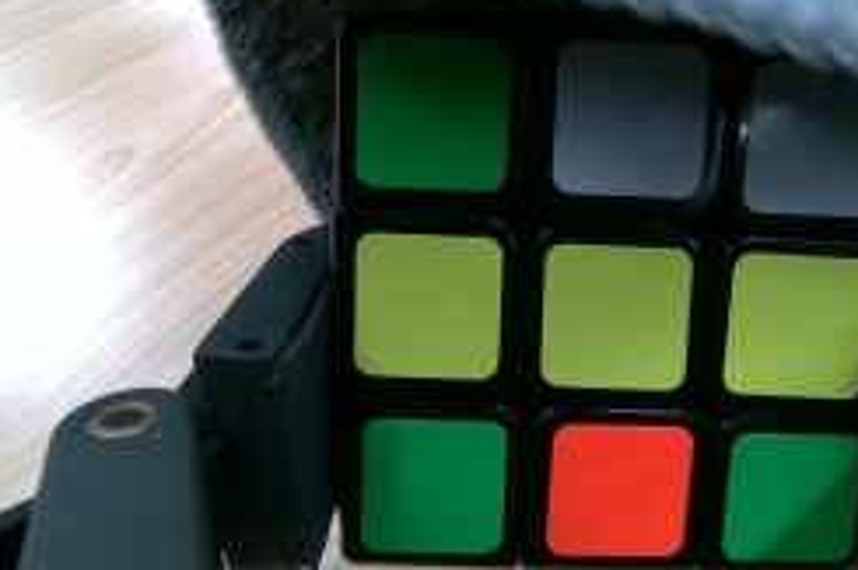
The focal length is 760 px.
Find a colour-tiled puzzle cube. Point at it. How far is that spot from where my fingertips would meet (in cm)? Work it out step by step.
Where the fingertips would meet: pixel (578, 275), depth ≈ 11.2 cm
Colour-tiled puzzle cube: pixel (618, 222), depth ≈ 8.4 cm
Ahead = object depth − fingertip depth = 8.4 − 11.2 = -2.8 cm
Right of the fingertips ≈ 0.2 cm
Down from the fingertips ≈ -0.6 cm
Distance = √(ahead² + right² + down²) = √((-2.8)² + 0.2² + (-0.6)²) = 2.9 cm
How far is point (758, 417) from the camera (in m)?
0.086
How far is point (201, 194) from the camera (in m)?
0.241
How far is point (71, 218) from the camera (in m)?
0.232
